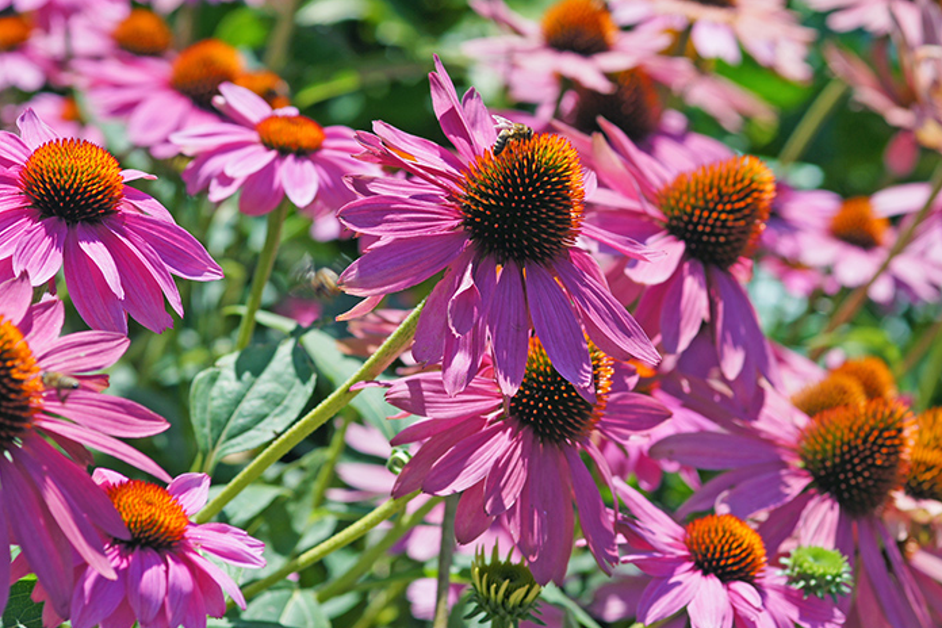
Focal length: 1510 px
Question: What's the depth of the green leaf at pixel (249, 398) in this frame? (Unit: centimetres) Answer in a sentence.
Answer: Seen from the camera, the green leaf at pixel (249, 398) lies at a depth of 41.1 cm.

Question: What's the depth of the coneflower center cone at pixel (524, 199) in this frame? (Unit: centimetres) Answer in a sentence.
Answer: Seen from the camera, the coneflower center cone at pixel (524, 199) lies at a depth of 36.8 cm.

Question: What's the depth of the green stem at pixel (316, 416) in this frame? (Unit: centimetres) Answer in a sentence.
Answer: Seen from the camera, the green stem at pixel (316, 416) lies at a depth of 37.0 cm.

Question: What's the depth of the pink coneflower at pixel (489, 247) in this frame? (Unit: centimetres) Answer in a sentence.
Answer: Seen from the camera, the pink coneflower at pixel (489, 247) lies at a depth of 37.2 cm.

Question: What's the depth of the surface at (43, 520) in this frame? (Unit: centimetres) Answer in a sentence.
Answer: Seen from the camera, the surface at (43, 520) lies at a depth of 34.0 cm.

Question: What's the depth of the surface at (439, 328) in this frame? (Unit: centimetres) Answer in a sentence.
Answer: Seen from the camera, the surface at (439, 328) lies at a depth of 35.4 cm.

